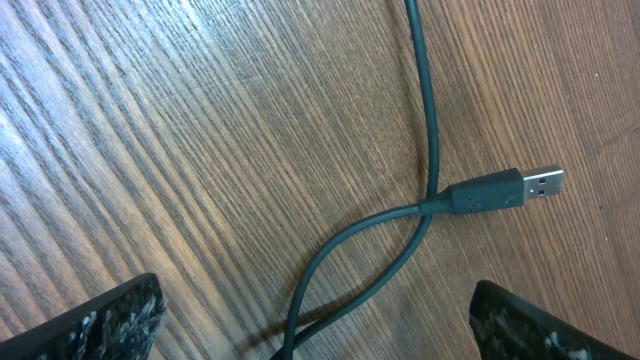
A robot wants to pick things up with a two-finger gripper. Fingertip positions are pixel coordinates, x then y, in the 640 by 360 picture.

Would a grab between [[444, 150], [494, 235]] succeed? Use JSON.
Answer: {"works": true}

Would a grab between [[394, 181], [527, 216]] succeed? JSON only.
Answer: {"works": false, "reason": "blocked"}

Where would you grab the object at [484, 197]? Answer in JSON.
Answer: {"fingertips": [[450, 148], [462, 243]]}

